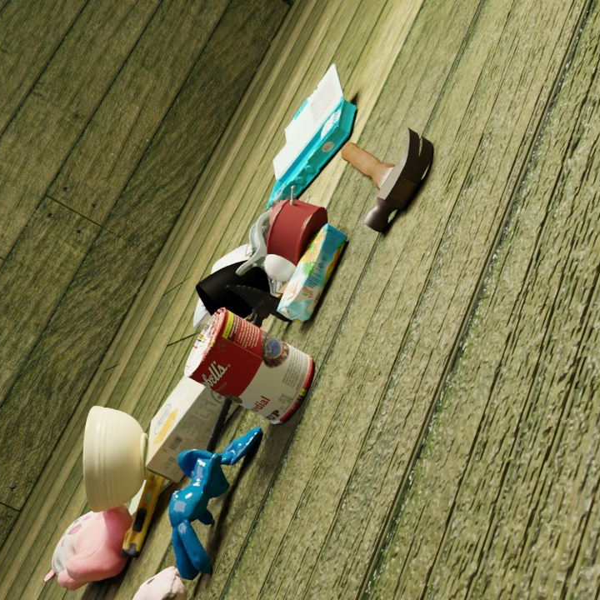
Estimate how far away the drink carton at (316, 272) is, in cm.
95.1
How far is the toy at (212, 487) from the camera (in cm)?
85.6
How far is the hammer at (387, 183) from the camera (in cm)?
97.6
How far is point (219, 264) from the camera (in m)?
1.282
